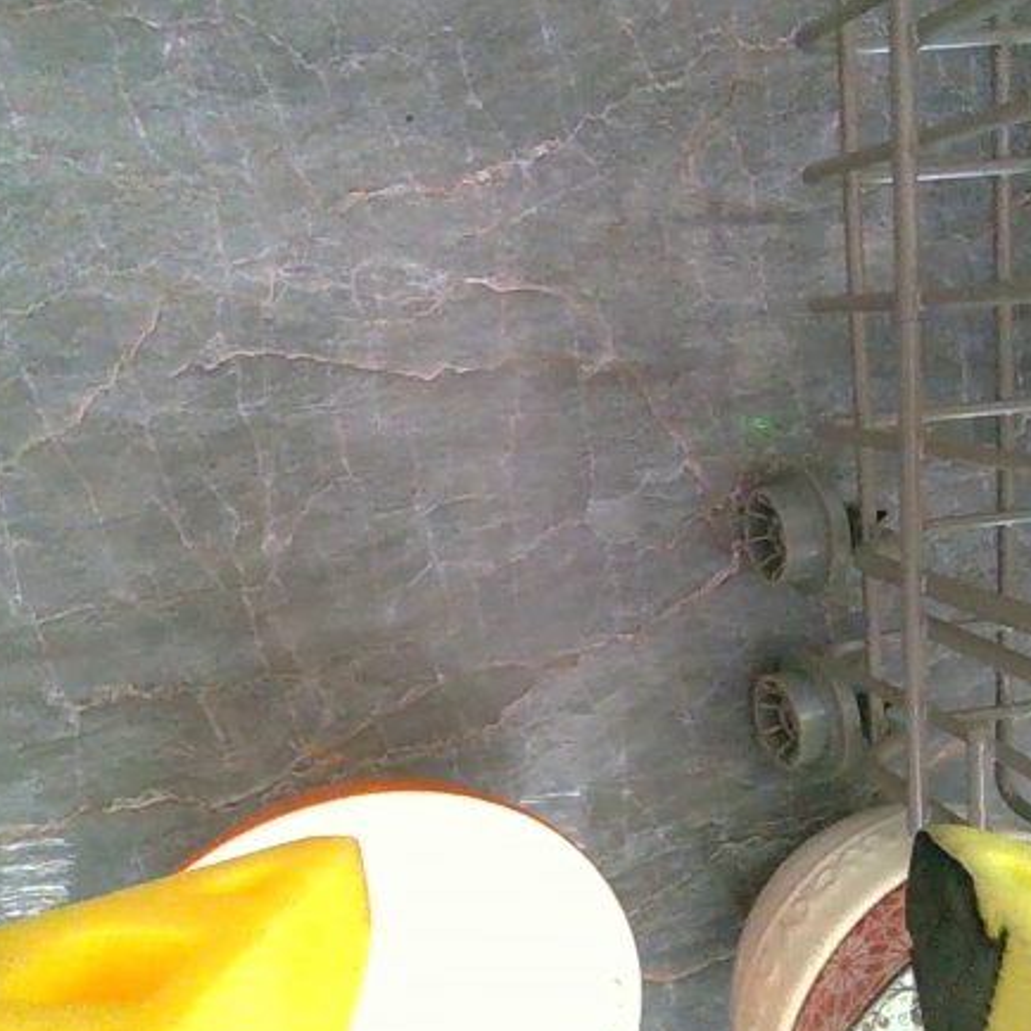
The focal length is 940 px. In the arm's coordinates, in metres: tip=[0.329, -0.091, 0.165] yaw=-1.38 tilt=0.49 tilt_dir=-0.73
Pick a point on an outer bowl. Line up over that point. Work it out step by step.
Outer bowl: pixel (481, 958)
Going straight down, the gripper lands at: (399, 585)
Offset right in the picture ≈ 0.005 m
Offset up in the picture ≈ -0.074 m
Picture right, in the arm's axes = (cos(yaw), sin(yaw)) = (cos(-1.38), sin(-1.38)) = (0.190, -0.982)
Picture up, in the arm's axes = (-sin(yaw), cos(yaw)) = (0.982, 0.190)
Move = offset right * picture right + offset up * picture up = 0.005 * (0.190, -0.982) + (-0.074) * (0.982, 0.190) = (-0.072, -0.019) m
New position = tip + move = (0.329, -0.091) + (-0.072, -0.019) = (0.257, -0.110) m
Distance to move = sqrt((-0.072)^2 + (-0.019)^2) = 0.074 m
Already lined up (within 0.02 m)? 0.074 >= 0.02, so no
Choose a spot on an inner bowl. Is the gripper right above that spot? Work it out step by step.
Inner bowl: pixel (813, 1006)
Going straight down, the gripper lands at: (399, 585)
Offset right in the picture ≈ 0.079 m
Offset up in the picture ≈ -0.097 m
Picture right, in the arm's axes = (cos(yaw), sin(yaw)) = (cos(-1.38), sin(-1.38)) = (0.190, -0.982)
Picture up, in the arm's axes = (-sin(yaw), cos(yaw)) = (0.982, 0.190)
Move = offset right * picture right + offset up * picture up = 0.079 * (0.190, -0.982) + (-0.097) * (0.982, 0.190) = (-0.080, -0.096) m
New position = tip + move = (0.329, -0.091) + (-0.080, -0.096) = (0.249, -0.187) m
Distance to move = sqrt((-0.080)^2 + (-0.096)^2) = 0.125 m
Lined up (within 0.02 m)? 0.125 >= 0.02, so no
